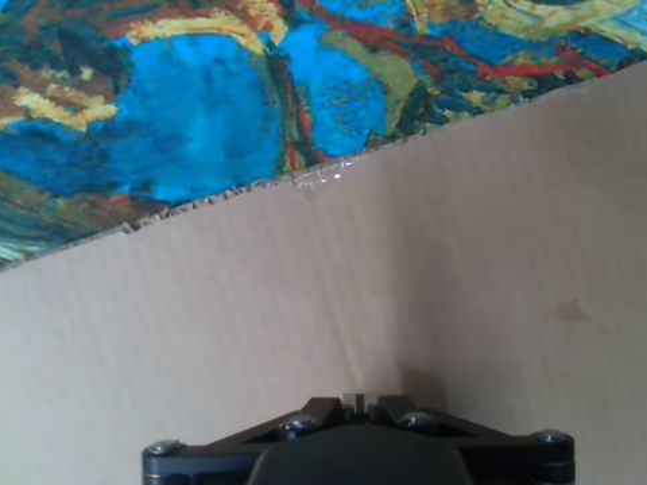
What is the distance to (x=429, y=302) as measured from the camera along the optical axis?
293mm

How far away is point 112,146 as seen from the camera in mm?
290

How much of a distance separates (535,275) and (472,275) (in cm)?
3.1

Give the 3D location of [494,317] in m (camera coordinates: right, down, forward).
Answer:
(0.083, 0.037, 0.293)

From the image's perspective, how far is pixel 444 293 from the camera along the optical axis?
29.2 centimetres

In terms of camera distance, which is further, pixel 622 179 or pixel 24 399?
pixel 24 399

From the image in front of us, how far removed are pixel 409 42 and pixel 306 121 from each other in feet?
0.198

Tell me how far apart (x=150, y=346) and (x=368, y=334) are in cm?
10.5

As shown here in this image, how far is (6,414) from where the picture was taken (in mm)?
306

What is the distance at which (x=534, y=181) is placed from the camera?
284 millimetres

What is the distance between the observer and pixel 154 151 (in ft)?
0.952

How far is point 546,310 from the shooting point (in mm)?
292

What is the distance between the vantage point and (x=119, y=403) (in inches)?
11.96

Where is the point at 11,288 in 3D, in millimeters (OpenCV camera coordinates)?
(-145, 22, 298)

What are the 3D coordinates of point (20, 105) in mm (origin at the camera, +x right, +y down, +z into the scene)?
(-137, -62, 289)

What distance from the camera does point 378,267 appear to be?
29.2 cm

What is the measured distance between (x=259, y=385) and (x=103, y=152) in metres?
0.132

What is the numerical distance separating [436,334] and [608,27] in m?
0.167

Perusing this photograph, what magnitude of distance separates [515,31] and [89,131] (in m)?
0.203

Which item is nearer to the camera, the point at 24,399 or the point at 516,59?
the point at 516,59
